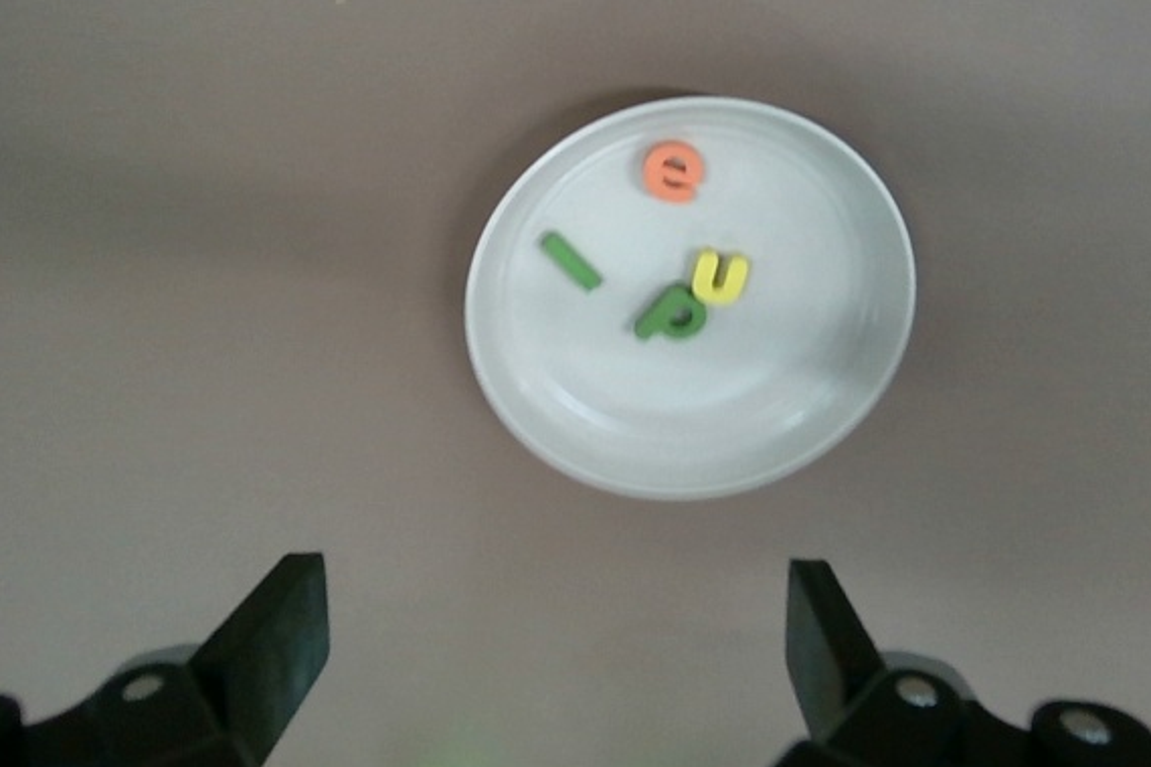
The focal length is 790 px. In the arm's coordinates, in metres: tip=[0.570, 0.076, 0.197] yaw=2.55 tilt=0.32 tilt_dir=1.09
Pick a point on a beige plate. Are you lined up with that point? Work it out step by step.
Beige plate: at (814, 409)
Where the gripper would land: (568, 234)
Error right in the image ≈ 0.117 m
Error up in the image ≈ -0.093 m
Image right, in the arm's axes = (cos(yaw), sin(yaw)) = (cos(2.55), sin(2.55)) = (-0.830, 0.558)
Image up, in the arm's axes = (-sin(yaw), cos(yaw)) = (-0.558, -0.830)
Move = error right × image right + error up × image up = 0.117 × (-0.830, 0.558) + (-0.093) × (-0.558, -0.830) = (-0.045, 0.142) m
Goal = tip + move = (0.570, 0.076) + (-0.045, 0.142) = (0.525, 0.218) m
Length of the move = √((-0.045)² + 0.142²) = 0.149 m
Lined up (within 0.02 m)? 0.149 ≥ 0.02, so no
